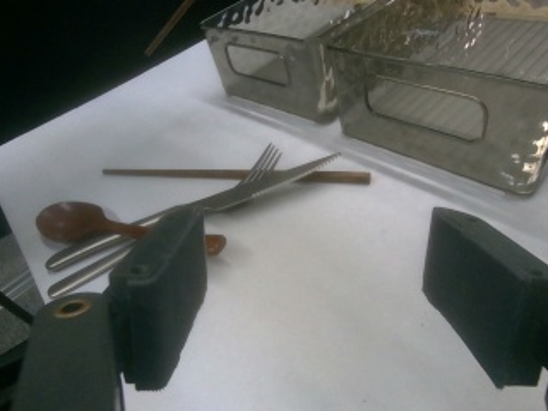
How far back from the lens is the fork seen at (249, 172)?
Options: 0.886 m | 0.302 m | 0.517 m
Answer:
0.302 m
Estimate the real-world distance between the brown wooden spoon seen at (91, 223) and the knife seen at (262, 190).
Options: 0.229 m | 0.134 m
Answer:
0.134 m
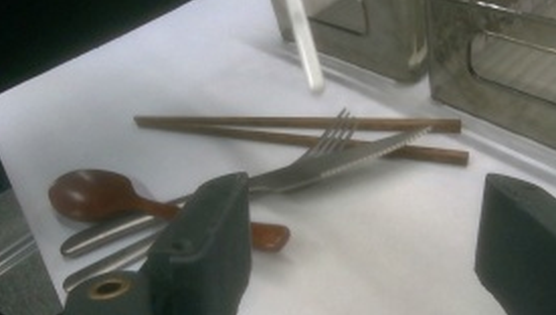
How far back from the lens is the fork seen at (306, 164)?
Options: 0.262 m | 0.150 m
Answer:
0.262 m
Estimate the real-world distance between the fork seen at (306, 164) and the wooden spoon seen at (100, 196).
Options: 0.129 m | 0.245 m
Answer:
0.129 m
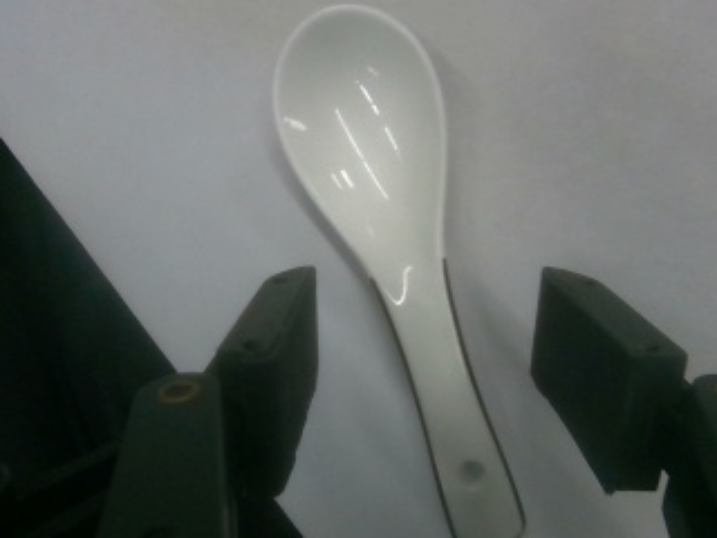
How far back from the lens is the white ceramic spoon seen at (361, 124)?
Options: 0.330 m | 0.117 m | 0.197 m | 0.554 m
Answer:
0.117 m
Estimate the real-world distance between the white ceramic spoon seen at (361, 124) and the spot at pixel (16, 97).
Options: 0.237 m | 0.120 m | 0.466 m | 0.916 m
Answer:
0.120 m
